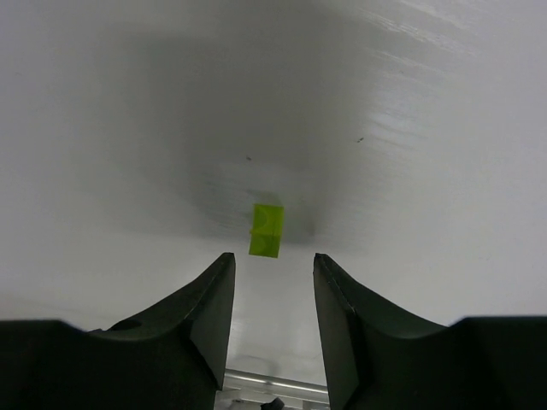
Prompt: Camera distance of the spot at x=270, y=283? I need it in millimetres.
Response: 187 mm.

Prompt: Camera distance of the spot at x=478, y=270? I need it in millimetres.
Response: 165 mm.

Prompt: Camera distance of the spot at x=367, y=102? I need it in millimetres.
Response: 105 mm.

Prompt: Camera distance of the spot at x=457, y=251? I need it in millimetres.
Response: 156 mm.

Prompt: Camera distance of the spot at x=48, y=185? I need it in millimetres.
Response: 142 mm.

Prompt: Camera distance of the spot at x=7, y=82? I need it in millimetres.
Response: 108 mm.

